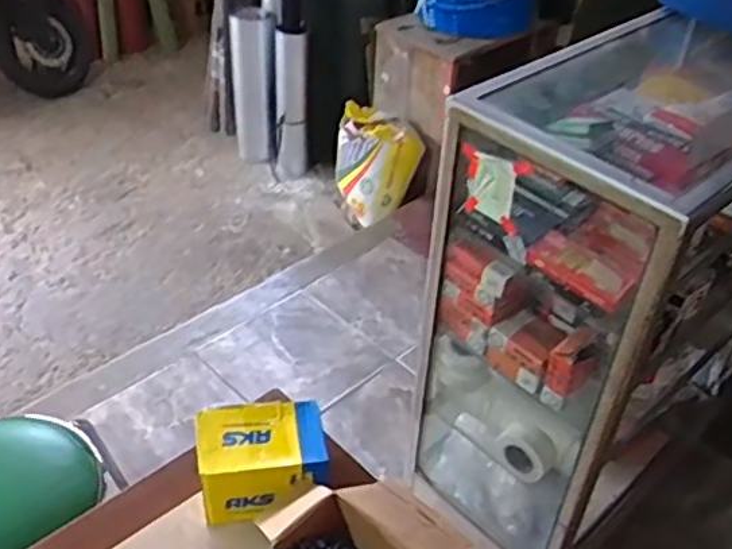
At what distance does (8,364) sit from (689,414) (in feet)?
6.43

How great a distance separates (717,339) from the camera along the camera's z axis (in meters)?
1.93

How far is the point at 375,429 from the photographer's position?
6.511 ft

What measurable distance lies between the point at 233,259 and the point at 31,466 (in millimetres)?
1479

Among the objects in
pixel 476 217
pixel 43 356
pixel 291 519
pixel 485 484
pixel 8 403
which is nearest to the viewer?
pixel 291 519

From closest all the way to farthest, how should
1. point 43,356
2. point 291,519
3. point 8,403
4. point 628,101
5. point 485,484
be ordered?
1. point 291,519
2. point 628,101
3. point 485,484
4. point 8,403
5. point 43,356

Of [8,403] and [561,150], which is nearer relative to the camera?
[561,150]

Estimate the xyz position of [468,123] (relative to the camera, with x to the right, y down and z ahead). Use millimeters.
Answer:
(152, -223, 1117)

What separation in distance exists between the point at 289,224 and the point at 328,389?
3.201 feet

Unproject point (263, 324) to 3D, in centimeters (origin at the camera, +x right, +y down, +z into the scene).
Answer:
(-29.9, 14.7, 224.6)

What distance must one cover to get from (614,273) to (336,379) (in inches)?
45.64

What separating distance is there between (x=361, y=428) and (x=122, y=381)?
0.65 meters

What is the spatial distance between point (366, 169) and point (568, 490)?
171.8cm

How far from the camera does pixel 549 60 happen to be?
1.33m

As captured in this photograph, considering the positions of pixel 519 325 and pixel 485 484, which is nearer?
pixel 519 325

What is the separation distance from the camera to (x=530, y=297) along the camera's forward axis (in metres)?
1.22

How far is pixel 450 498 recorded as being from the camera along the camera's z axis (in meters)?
1.63

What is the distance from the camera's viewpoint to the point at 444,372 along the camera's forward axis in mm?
1456

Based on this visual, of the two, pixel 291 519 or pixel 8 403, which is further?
pixel 8 403

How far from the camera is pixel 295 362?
216.4cm

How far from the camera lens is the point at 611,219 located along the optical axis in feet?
3.98

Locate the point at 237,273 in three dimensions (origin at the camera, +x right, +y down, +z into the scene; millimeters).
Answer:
(-453, -5, 2721)

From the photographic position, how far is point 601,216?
1.21 m
